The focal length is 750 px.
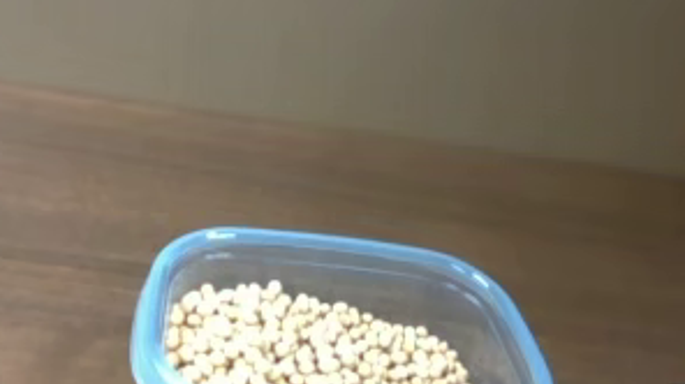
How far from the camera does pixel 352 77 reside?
2.072ft

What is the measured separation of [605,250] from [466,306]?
25.0cm

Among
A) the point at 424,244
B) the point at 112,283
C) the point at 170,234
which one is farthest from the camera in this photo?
the point at 424,244

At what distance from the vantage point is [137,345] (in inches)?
10.74

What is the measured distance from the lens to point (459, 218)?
55.8 cm

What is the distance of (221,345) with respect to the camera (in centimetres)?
29.1

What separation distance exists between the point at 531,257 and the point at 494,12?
21.1 centimetres

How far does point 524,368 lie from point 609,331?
0.188m

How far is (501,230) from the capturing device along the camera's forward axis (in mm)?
554

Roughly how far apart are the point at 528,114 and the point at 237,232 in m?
0.402

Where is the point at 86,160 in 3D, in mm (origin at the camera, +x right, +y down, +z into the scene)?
(-178, -22, 511)

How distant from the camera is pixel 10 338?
353mm

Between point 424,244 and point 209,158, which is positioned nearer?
point 424,244

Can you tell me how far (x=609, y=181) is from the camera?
68.0cm

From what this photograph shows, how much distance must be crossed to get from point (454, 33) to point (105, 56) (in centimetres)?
28.7

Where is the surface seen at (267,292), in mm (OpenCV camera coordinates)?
(-34, 45, 339)

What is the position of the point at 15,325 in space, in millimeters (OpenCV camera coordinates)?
(-161, 65, 362)

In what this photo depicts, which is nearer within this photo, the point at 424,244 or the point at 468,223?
the point at 424,244

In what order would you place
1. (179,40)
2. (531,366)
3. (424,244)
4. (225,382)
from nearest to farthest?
(225,382)
(531,366)
(424,244)
(179,40)

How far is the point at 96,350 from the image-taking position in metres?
0.361

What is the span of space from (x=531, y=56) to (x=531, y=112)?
0.053 meters

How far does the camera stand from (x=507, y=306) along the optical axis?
33.8 cm
